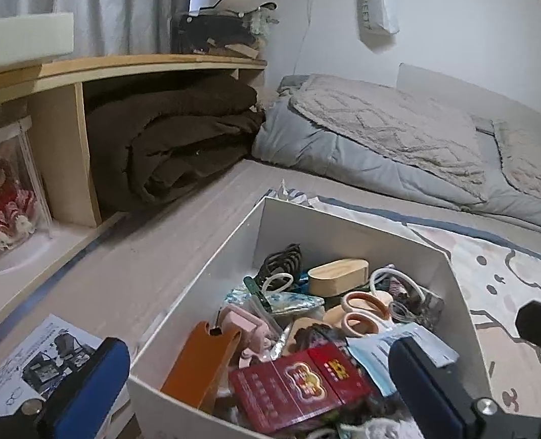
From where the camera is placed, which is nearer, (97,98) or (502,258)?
(97,98)

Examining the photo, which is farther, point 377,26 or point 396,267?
point 377,26

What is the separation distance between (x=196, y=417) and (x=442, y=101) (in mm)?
1378

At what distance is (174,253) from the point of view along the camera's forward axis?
0.48 meters

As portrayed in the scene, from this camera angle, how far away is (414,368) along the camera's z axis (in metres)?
0.08

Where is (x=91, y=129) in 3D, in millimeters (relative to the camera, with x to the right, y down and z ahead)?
(-288, -156, 433)

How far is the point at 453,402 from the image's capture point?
2.45 inches

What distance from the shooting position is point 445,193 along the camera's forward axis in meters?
0.83

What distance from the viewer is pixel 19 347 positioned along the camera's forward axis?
26.1cm

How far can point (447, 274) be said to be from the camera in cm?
34.4

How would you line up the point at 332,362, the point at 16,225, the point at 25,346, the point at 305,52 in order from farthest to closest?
the point at 305,52 > the point at 16,225 > the point at 25,346 > the point at 332,362

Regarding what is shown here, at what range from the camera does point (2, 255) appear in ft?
1.13

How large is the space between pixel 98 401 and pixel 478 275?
0.63 meters

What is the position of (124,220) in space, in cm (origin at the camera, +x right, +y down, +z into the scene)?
(-28.0, -0.4, 55.4)

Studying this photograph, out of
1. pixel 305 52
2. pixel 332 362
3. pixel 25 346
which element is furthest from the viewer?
pixel 305 52

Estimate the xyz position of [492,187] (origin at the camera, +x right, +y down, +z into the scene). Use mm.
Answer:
(727, -127, 830)

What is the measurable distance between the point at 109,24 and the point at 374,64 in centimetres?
99.6

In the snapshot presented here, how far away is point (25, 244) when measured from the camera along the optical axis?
37.9 centimetres

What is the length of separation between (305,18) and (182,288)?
1212 mm

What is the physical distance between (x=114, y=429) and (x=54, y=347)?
150mm

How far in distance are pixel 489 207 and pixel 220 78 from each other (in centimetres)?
92.3

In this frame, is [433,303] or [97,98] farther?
[97,98]

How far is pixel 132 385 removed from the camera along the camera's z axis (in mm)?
148
